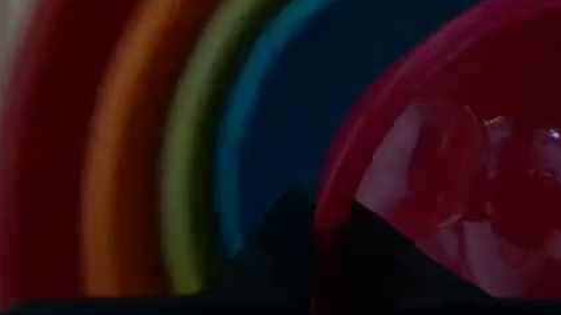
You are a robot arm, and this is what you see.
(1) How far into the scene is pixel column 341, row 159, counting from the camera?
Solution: 3.4 in
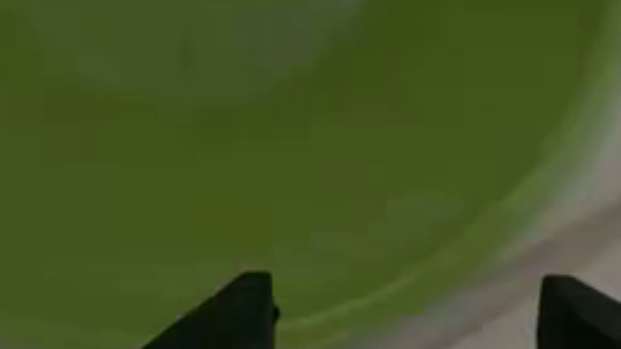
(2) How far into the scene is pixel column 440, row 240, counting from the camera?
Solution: 6.4 in
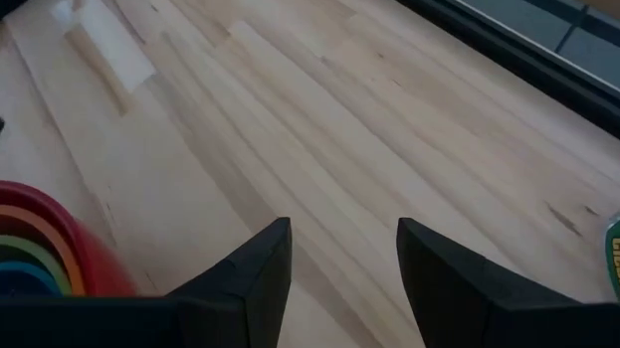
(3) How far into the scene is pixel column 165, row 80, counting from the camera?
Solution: 15.0 in
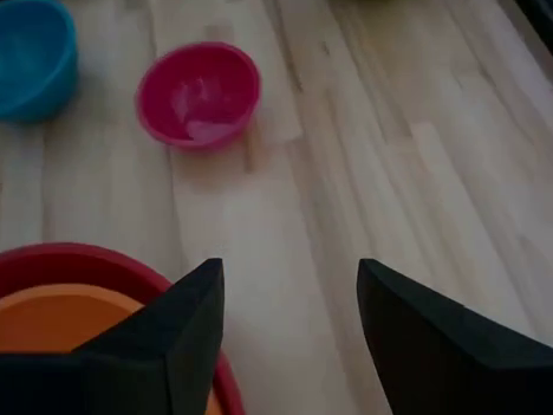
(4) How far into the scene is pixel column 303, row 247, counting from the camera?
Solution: 13.2 in
